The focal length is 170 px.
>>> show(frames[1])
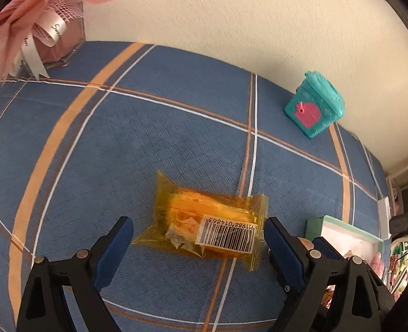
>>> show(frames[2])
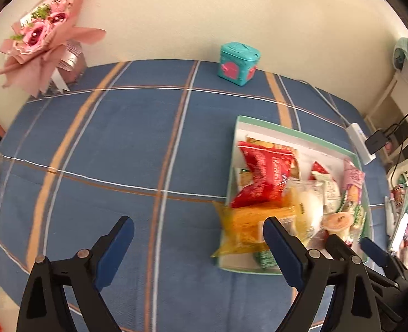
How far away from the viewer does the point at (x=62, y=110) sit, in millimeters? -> 294 millimetres
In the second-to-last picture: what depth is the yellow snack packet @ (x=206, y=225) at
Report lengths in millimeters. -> 117 millimetres
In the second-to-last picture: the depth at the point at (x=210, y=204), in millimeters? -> 123 millimetres
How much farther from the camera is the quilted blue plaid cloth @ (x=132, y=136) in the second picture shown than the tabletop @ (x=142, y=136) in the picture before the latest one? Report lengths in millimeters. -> 99 millimetres
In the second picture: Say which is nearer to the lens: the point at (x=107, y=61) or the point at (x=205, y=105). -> the point at (x=205, y=105)
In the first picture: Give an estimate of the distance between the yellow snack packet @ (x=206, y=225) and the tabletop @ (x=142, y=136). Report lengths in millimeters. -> 112 millimetres
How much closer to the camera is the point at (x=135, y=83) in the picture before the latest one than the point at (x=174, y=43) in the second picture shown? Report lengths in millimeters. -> 171 millimetres
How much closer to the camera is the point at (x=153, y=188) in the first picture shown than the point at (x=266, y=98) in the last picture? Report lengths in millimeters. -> 189 millimetres
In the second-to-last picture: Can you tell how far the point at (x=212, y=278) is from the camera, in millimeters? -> 132 millimetres
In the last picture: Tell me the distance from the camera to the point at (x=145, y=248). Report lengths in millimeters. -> 188 millimetres
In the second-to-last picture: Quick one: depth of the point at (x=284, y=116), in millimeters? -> 246 millimetres
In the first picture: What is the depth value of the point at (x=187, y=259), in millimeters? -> 134 millimetres
